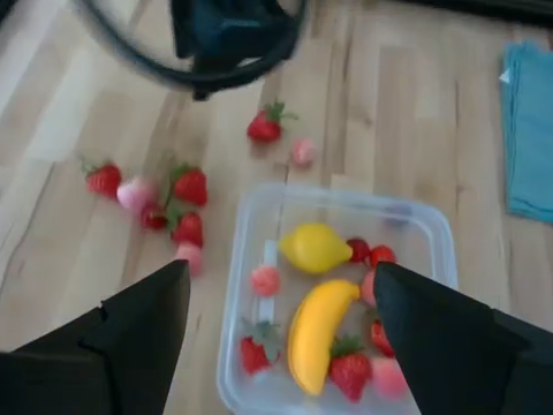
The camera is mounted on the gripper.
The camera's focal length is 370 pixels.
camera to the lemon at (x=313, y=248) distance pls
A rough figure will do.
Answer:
~0.31 m
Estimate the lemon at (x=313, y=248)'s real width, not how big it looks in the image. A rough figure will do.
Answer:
~0.05 m
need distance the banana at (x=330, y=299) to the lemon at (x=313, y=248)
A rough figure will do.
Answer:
~0.04 m
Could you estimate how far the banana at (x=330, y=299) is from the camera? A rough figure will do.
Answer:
~0.30 m
